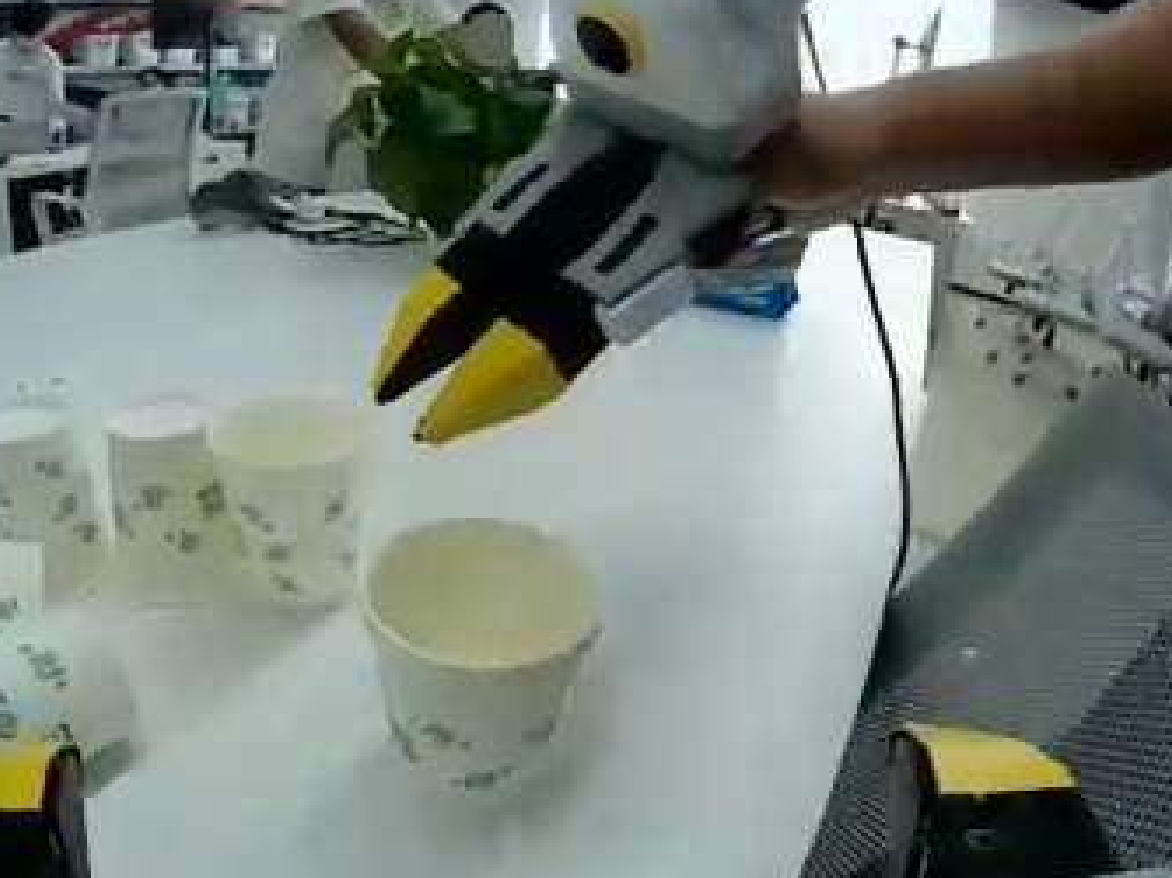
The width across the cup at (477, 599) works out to 6 cm.
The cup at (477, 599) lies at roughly 24 cm from the camera.
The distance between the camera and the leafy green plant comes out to 81 cm.
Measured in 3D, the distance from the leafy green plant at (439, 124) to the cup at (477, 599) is 69 cm.
